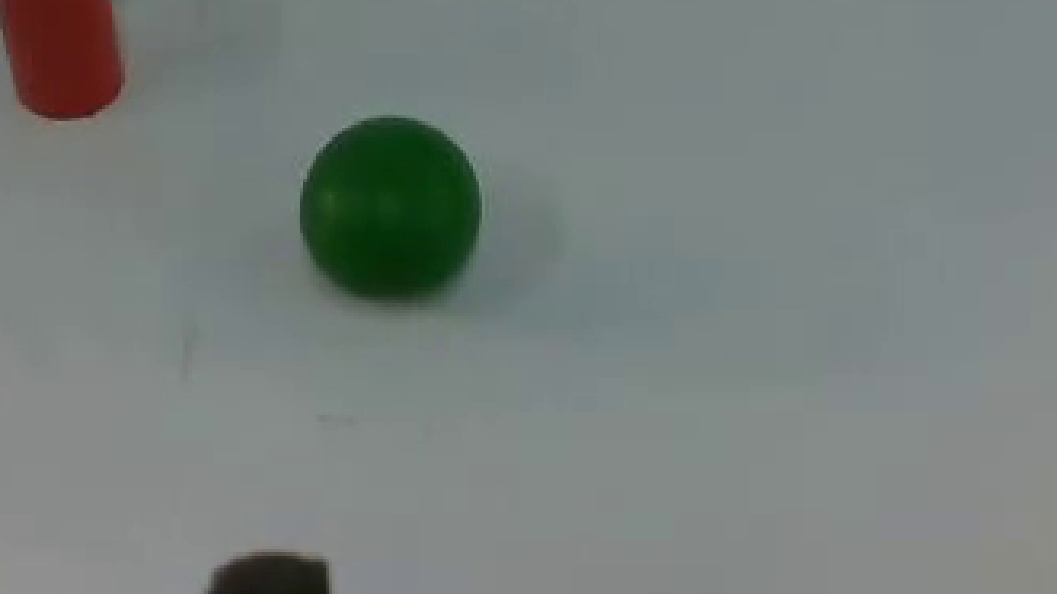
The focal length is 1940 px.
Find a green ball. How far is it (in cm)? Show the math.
Location: (394, 199)
Opposite edges: (301, 209), (480, 209)
Size in the image = 480 − 301 = 179 px
Physical size ≈ 4.2 cm
Distance = focal length × physical size ÷ size in the image = 1940 × 4.2 ÷ 179 = 45.5 cm
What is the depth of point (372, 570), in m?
0.426
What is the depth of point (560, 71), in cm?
52.3
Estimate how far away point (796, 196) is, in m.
0.495
